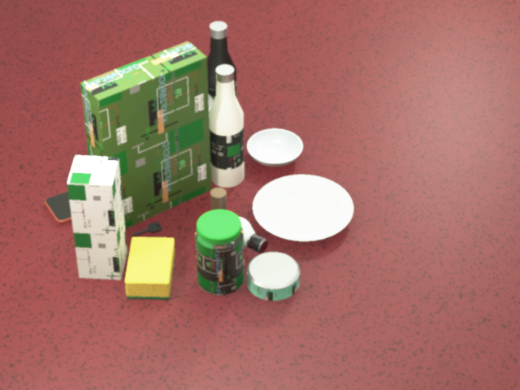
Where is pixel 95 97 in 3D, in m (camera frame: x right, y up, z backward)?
(-0.255, 0.151, -2.025)

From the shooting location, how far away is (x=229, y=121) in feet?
7.239

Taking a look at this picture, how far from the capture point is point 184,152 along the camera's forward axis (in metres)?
2.198

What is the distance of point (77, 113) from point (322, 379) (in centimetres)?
79.6

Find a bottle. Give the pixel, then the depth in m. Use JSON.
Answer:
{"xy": [226, 132], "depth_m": 2.217}

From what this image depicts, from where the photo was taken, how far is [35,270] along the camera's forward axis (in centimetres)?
213.7

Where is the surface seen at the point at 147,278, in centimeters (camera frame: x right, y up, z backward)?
(-17.8, -13.2, -206.7)

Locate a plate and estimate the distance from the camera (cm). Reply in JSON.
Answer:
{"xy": [303, 207], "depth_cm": 225.0}

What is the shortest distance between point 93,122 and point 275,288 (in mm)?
391

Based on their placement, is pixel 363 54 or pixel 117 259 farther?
pixel 363 54

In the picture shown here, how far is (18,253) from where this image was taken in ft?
7.113

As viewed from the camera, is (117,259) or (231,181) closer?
(117,259)

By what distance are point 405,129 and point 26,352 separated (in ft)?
2.754

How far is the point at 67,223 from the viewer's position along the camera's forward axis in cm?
222.6

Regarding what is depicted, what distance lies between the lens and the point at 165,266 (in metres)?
2.089

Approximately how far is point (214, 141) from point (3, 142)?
421mm

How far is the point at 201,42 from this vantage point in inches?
104.03

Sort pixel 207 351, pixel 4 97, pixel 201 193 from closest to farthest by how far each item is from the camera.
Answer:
1. pixel 207 351
2. pixel 201 193
3. pixel 4 97

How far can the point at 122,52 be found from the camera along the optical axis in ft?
8.584
